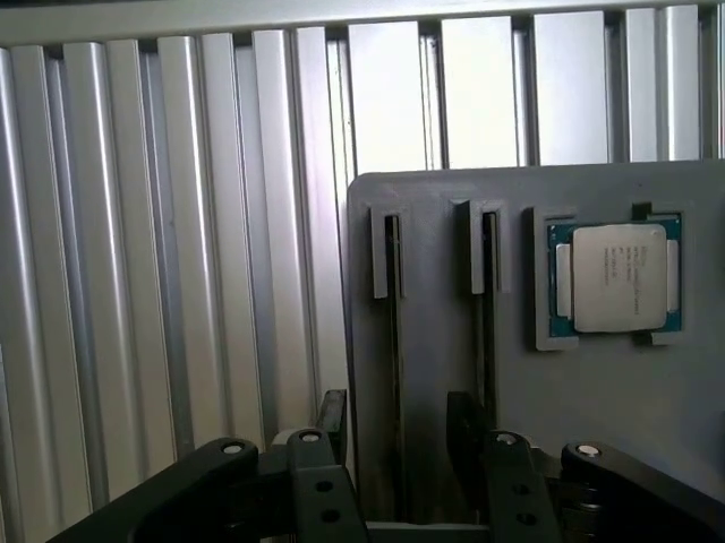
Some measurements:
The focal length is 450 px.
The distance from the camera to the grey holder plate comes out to 18.6cm.
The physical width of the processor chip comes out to 3.8cm.
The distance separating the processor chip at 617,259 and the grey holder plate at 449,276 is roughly 6.5cm.
